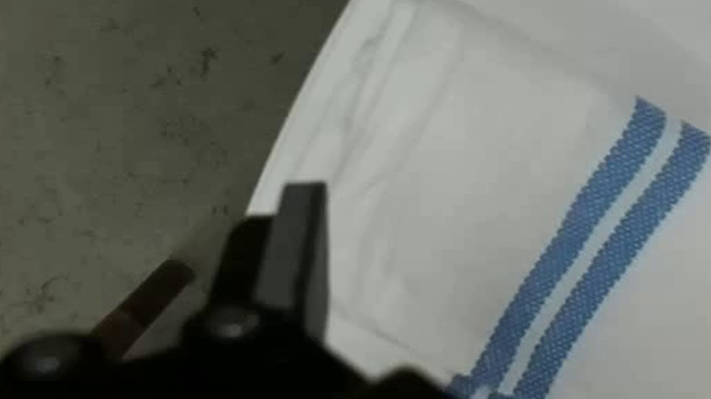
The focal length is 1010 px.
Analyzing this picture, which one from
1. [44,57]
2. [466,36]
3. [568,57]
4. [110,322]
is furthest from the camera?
[44,57]

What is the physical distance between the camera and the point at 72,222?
1220mm

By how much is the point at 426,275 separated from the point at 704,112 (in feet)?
0.32

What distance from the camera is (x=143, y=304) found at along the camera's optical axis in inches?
41.60

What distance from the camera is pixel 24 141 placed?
120.6 cm

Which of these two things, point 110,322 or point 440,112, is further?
point 110,322

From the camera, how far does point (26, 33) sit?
1169 millimetres

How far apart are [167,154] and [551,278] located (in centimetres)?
92.3

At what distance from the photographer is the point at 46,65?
117.4 cm

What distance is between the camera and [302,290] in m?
0.13

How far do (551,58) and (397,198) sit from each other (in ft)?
0.19

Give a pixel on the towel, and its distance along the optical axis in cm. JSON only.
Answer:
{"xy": [452, 187], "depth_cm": 28.3}

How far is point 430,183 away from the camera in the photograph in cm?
28.3

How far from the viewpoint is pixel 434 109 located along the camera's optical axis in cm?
27.6

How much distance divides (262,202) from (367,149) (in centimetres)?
6.6

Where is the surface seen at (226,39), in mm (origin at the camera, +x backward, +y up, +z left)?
(-1118, 178, 142)

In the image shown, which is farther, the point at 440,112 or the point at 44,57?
the point at 44,57

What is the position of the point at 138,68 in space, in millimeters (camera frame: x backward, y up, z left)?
(-1151, 150, 245)
